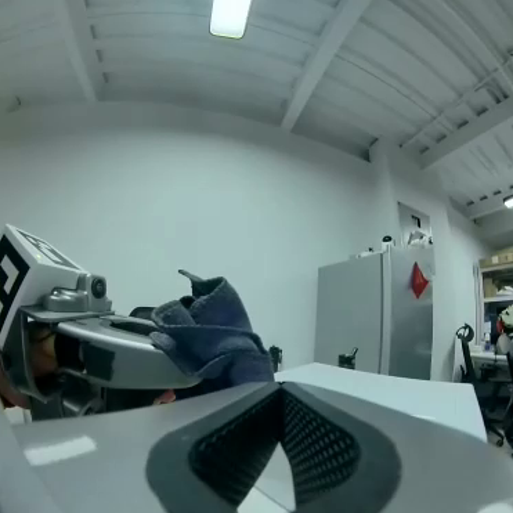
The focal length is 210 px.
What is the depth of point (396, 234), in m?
1.561
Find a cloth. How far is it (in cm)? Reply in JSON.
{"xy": [205, 332], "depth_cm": 12.1}
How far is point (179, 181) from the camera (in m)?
1.238
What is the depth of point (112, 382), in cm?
10.0
